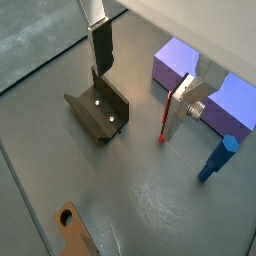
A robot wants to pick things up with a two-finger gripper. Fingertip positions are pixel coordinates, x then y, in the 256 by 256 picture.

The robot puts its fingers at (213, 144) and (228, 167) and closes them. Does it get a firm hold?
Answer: Yes

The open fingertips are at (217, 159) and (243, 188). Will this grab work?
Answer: No

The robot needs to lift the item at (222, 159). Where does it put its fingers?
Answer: [[208, 143], [231, 170]]

